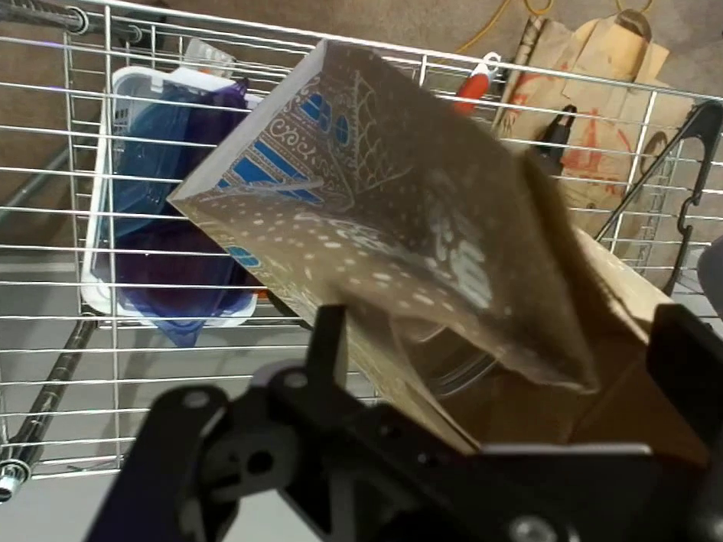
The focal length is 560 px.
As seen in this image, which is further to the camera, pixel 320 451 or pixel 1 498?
pixel 1 498

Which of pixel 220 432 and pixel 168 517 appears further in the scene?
pixel 220 432

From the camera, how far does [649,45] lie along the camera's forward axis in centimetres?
81.9

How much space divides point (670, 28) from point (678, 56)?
0.087 metres

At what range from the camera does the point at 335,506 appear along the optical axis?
9.9cm

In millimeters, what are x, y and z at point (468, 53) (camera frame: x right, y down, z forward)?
(282, -573, 1464)

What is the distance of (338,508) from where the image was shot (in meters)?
0.099

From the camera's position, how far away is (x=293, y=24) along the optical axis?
135.0cm

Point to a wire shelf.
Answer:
(114, 379)

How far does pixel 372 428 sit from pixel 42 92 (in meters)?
1.458

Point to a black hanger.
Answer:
[708,140]

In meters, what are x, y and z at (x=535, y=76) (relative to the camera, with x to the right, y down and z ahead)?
(0.245, -0.275, 0.779)

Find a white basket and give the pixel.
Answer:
[96, 265]

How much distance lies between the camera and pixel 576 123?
824mm

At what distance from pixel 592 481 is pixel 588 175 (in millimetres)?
850

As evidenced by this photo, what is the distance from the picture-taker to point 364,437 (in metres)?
0.090

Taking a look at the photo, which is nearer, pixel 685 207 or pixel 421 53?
pixel 421 53

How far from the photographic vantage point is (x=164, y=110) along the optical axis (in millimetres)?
604

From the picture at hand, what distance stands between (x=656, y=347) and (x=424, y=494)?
106 mm

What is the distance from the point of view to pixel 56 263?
1371 millimetres
